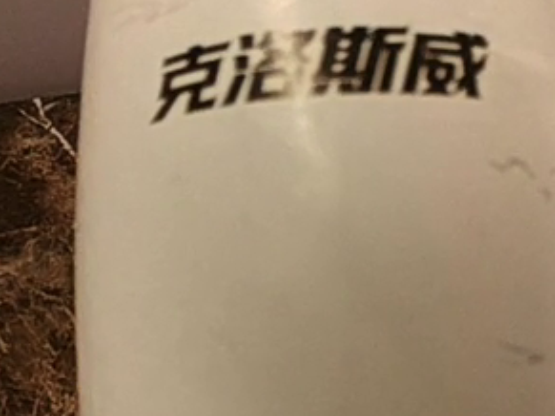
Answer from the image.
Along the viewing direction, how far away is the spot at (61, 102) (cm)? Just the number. 57.1
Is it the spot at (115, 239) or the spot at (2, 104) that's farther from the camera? spot at (2, 104)
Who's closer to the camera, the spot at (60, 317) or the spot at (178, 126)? spot at (178, 126)
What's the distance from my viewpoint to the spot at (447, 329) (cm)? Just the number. 4.8
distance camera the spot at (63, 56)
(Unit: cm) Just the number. 60.5
